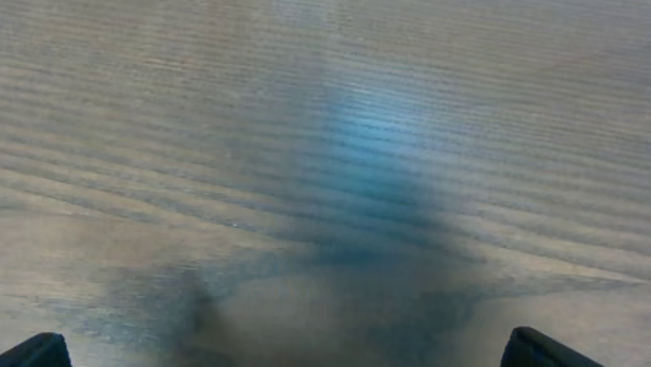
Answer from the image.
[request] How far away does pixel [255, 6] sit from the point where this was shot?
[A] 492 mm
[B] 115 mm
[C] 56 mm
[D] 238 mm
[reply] [D]
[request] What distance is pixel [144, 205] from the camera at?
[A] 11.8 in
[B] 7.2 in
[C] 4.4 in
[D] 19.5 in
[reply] [B]
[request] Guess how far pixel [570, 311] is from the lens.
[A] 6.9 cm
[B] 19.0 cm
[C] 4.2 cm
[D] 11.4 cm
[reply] [B]
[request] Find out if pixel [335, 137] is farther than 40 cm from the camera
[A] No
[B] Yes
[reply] [A]
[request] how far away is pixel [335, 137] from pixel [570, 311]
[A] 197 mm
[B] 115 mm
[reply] [B]
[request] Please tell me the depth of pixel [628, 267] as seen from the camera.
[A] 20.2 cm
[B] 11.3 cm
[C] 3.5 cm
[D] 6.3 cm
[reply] [A]
